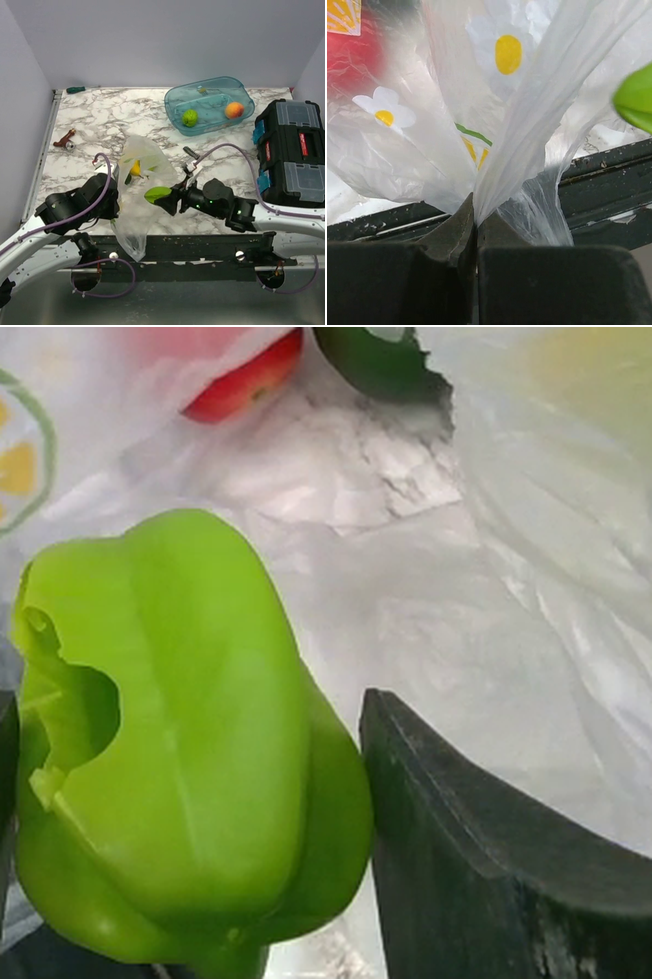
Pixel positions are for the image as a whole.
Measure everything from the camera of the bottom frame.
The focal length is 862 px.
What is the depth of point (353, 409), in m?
0.370
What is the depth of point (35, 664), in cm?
13.6
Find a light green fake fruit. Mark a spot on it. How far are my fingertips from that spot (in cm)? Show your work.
Where the fingertips would meet: pixel (200, 714), depth ≈ 14.9 cm
Light green fake fruit: pixel (182, 728), depth ≈ 11.9 cm
Ahead = object depth - fingertip depth = 11.9 - 14.9 = -3.0 cm
Right of the fingertips ≈ -0.1 cm
Down from the fingertips ≈ -0.2 cm
Distance = sqrt(ahead^2 + right^2 + down^2) = sqrt((-3.0)^2 + (-0.1)^2 + (-0.2)^2) = 3.0 cm
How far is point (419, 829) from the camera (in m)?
0.100
